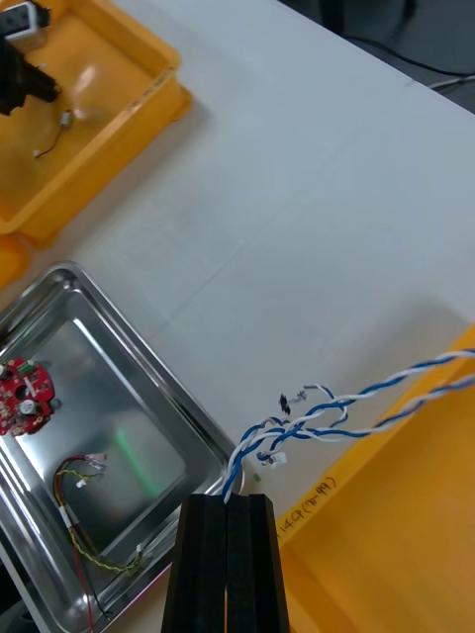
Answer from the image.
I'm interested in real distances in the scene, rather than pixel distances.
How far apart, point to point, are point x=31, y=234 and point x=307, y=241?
roughly 34 centimeters

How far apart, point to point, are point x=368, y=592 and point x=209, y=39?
roughly 68 centimeters

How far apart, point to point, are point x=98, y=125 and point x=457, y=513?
roughly 63 centimeters

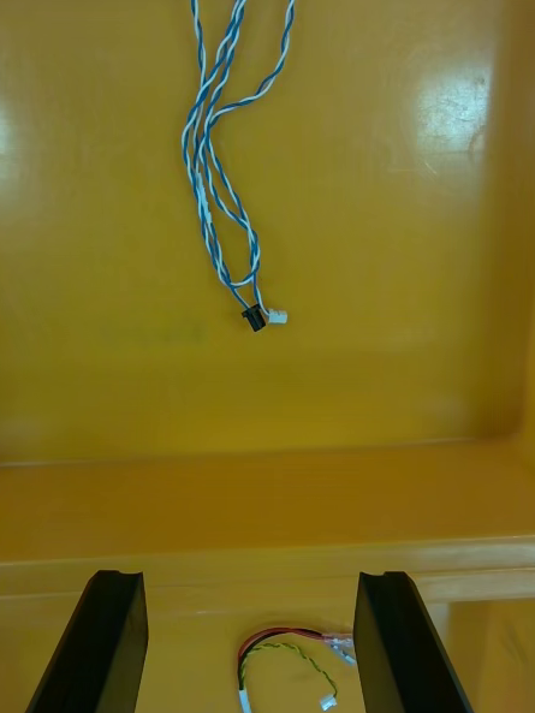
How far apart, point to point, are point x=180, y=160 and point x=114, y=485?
roughly 15 centimeters

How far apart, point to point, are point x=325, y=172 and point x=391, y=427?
roughly 12 centimeters

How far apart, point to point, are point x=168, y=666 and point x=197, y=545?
roughly 15 centimeters

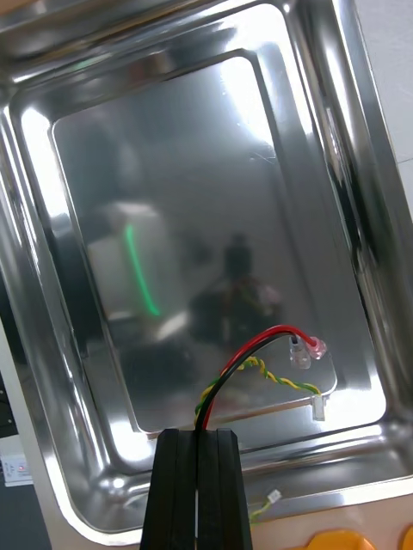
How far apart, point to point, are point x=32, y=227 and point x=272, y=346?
roughly 19 centimeters

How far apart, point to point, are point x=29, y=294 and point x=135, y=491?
roughly 16 centimeters

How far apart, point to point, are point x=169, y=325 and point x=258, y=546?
roughly 17 centimeters

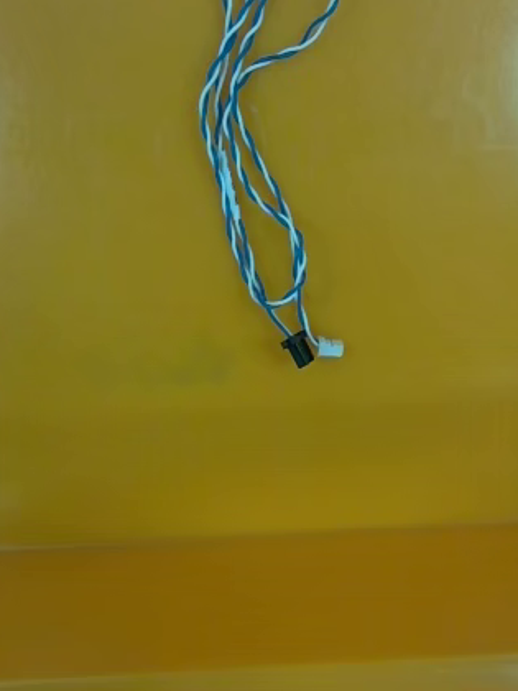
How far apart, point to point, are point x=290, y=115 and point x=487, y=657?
roughly 17 centimeters

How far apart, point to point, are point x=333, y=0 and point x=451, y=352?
roughly 11 centimeters

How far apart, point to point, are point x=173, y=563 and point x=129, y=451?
roughly 4 centimeters

